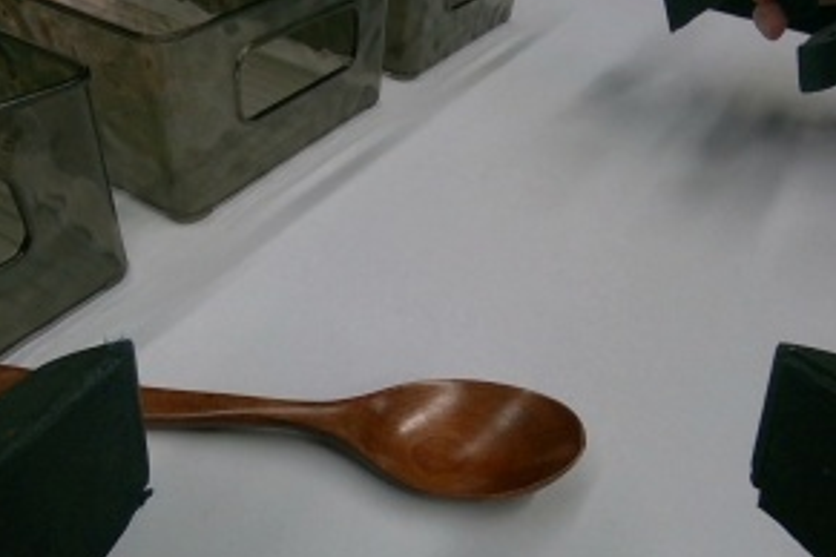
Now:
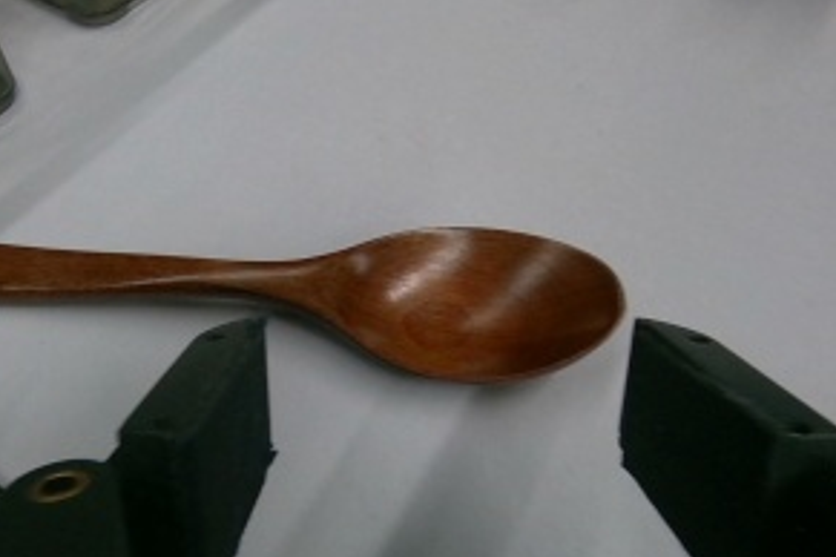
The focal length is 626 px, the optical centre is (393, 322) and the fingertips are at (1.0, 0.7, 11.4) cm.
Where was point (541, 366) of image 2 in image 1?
[519, 487]
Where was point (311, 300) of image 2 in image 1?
[341, 431]
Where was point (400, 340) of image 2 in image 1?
[409, 465]
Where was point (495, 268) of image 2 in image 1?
[485, 411]
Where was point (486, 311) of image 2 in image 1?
[477, 445]
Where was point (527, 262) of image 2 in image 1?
[509, 407]
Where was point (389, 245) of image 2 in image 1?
[402, 392]
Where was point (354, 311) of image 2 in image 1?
[373, 441]
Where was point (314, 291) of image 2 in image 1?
[343, 424]
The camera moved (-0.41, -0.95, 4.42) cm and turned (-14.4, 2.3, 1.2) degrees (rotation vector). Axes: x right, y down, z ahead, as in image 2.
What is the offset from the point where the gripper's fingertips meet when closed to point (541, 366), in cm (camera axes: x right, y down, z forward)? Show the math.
Match in image 1: (519, 487)
Lens distortion: small
Without the rotation = (519, 487) rotated by (14.4, -2.3, -1.2) degrees = (491, 323)
Parallax in x = 491 - 541 = -50 px
Pixels from centre = 491 - 393 = 98 px
Depth = (focal length * move right - pixels from centre * move ahead) / parallax = (626 * (-0.41) - 98 * 4.42) / (-50) = (-256.66 - 433.16) / (-50) = -689.82 / (-50) = 13.8 cm
Right of the camera = (x - centre x) * depth / focal length = (541 - 393) * 13.8 / 626 = 3.3 cm
Down from the camera = (y - centre y) * depth / focal length = (366 - 322) * 13.8 / 626 = 1.0 cm
From the fingertips = (right, down, depth) - fingertips = (3.3, 1.0, 13.8) - (1.0, 0.7, 11.4) = (2.3, 0.3, 2.4) cm
Is that point where the fingertips would close? no
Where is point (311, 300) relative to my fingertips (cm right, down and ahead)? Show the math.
Match in image 1: (341, 431)
Lens distortion: small
Without the rotation = (341, 431) rotated by (14.4, -2.3, -1.2) degrees = (317, 274)
Parallax in y = 274 - 300 = -26 px
Pixels from centre = 274 - 322 = -48 px
Depth = (focal length * move down - pixels from centre * move ahead) / parallax = (626 * (-0.95) - (-48) * 4.42) / (-26) = (-594.7 - (-212.16)) / (-26) = -382.54 / (-26) = 14.7 cm
Right of the camera = (x - centre x) * depth / focal length = (311 - 393) * 14.7 / 626 = -1.9 cm
Down from the camera = (y - centre y) * depth / focal length = (300 - 322) * 14.7 / 626 = -0.5 cm
From the fingertips = (right, down, depth) - fingertips = (-1.9, -0.5, 14.7) - (1.0, 0.7, 11.4) = (-2.9, -1.2, 3.3) cm
Is that point where the fingertips would close? no
